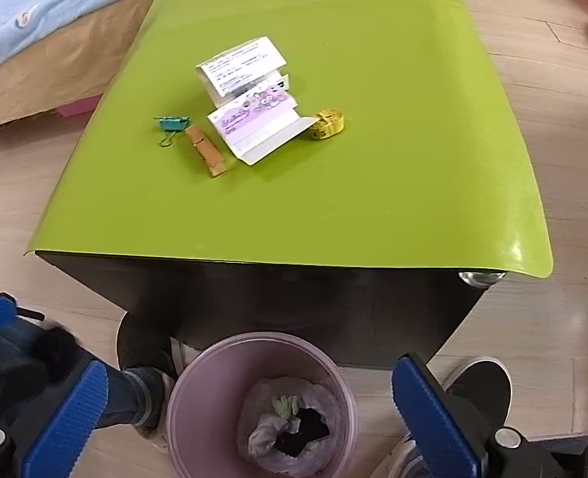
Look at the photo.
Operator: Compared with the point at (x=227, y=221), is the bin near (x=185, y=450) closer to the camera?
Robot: no
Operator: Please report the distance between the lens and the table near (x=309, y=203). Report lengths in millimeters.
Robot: 267 millimeters
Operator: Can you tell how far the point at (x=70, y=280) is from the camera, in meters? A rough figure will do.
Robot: 0.77 meters
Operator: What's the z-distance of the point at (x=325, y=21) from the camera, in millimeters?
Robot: 383 millimeters
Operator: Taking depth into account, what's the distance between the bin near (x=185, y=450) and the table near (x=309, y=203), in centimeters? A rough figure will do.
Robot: 32 centimeters
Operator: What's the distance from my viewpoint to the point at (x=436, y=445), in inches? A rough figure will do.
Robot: 3 inches
